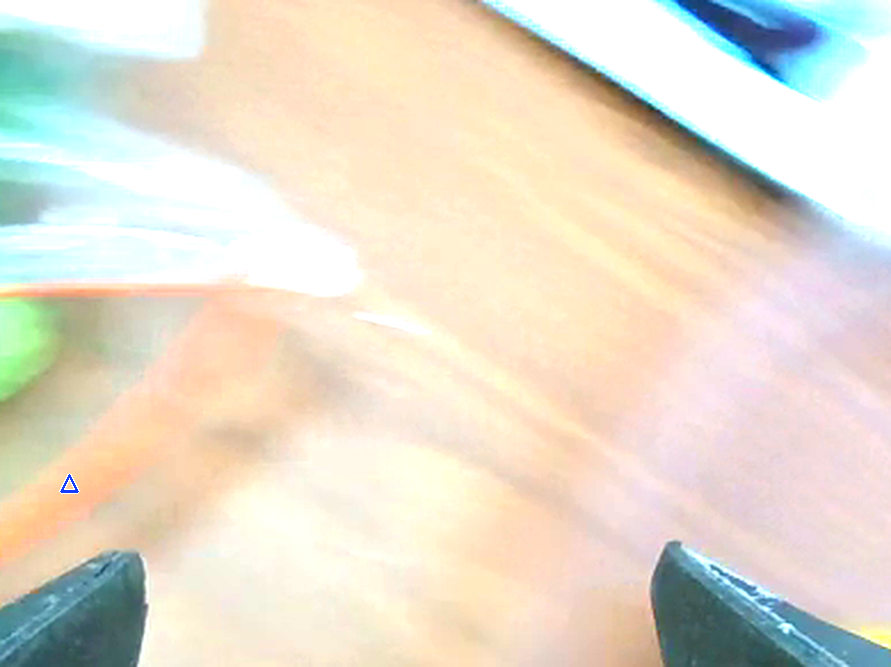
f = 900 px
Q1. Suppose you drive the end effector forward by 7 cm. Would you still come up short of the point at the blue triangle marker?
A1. yes

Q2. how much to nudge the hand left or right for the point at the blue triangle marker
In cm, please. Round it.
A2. left 11 cm

